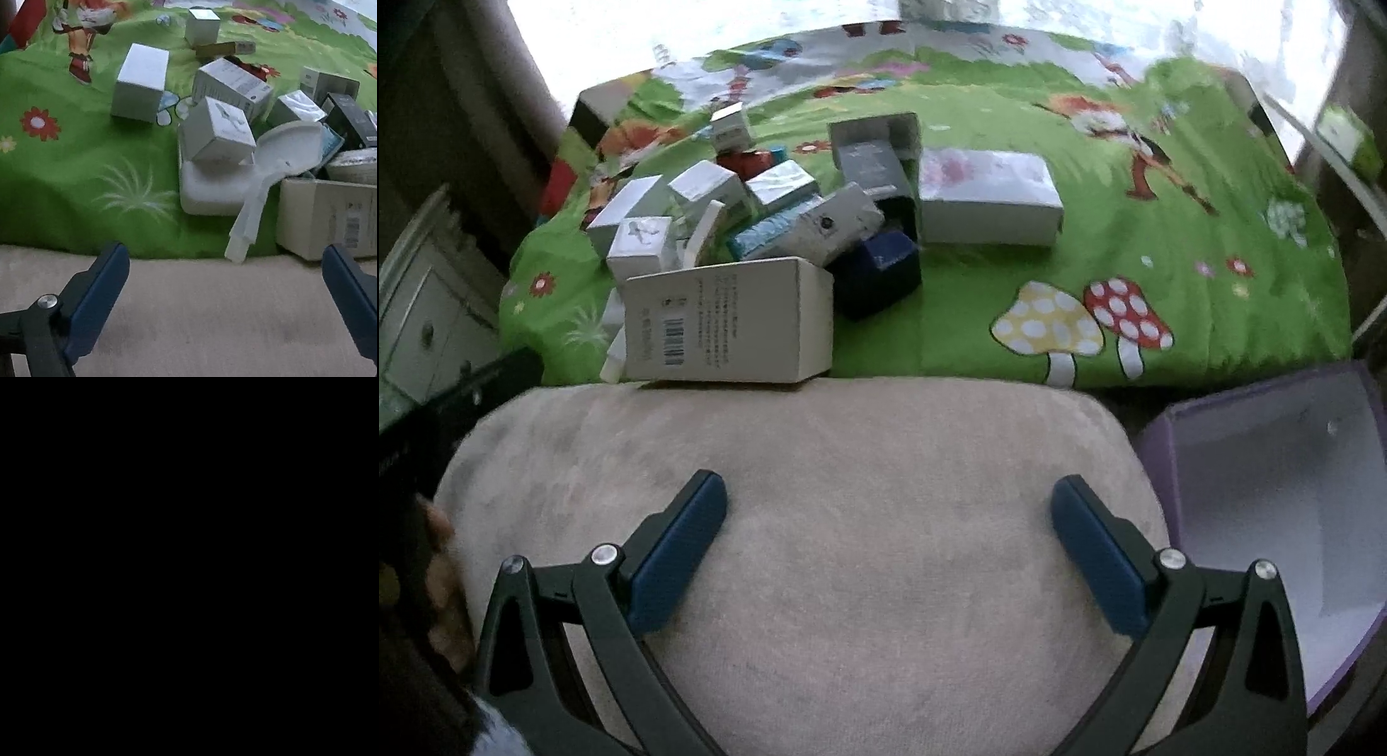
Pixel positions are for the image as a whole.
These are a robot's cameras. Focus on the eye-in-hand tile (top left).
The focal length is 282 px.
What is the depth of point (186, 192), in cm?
19.0
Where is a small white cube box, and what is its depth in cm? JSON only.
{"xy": [221, 129], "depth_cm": 19.2}
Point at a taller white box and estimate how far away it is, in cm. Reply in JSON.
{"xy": [140, 83], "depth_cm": 21.6}
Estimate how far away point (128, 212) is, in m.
0.18
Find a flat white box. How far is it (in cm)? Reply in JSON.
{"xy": [212, 189], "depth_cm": 19.4}
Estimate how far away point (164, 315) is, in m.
0.12
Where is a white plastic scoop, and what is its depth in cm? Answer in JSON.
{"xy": [274, 161], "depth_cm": 22.6}
